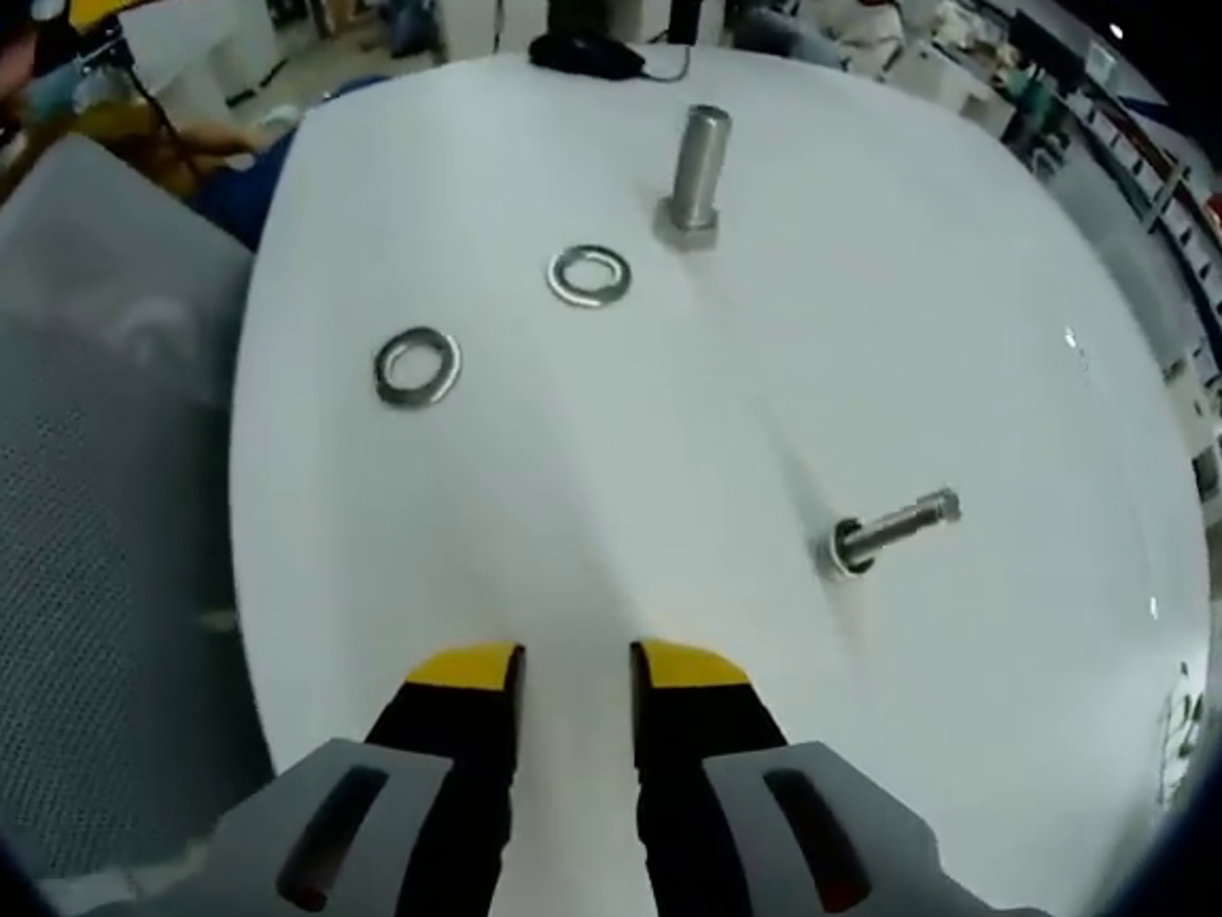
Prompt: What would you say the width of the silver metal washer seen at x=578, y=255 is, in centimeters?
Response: roughly 3.6 cm

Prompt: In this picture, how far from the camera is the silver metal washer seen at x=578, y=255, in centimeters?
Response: I'd estimate 18.9 cm.

